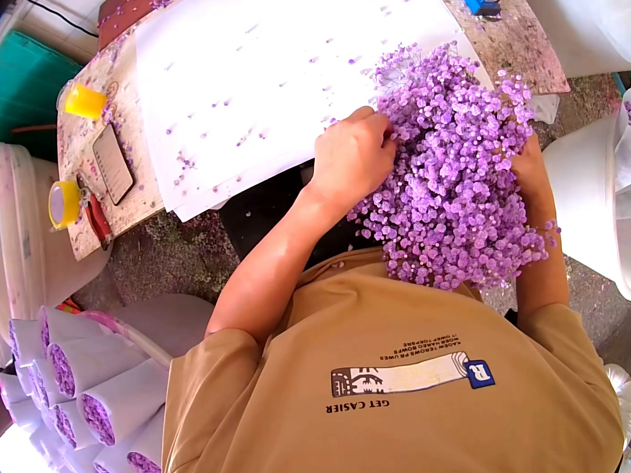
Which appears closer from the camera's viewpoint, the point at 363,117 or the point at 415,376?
the point at 415,376

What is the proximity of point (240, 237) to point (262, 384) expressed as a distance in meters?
0.336

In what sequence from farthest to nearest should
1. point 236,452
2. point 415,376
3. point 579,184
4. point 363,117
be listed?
point 579,184, point 363,117, point 415,376, point 236,452

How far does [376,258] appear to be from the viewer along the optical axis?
36.4 centimetres

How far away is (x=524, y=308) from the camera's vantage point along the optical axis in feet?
1.038

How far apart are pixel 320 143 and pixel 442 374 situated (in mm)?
264

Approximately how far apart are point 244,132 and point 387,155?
0.780 ft

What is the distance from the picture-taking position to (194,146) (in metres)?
0.421

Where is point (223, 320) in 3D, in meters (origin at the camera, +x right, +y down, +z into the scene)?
(-0.112, 0.098, 0.308)

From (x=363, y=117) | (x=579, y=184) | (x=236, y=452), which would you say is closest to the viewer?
(x=236, y=452)

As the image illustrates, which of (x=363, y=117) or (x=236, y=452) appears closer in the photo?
(x=236, y=452)

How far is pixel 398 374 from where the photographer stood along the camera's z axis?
20.5 centimetres

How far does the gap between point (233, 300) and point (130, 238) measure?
1178 millimetres

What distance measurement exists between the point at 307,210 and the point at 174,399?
27.0 centimetres

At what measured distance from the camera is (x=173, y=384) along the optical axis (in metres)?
0.273

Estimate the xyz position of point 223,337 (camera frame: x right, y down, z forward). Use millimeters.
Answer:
(-108, 113, 291)

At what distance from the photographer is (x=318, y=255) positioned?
0.387 m

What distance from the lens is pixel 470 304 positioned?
0.868ft

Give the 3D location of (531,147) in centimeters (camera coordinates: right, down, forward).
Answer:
(26.0, -11.4, 25.2)

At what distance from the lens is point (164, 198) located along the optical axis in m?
0.431

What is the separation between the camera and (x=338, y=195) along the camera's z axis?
279 mm

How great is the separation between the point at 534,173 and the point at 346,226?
0.859ft
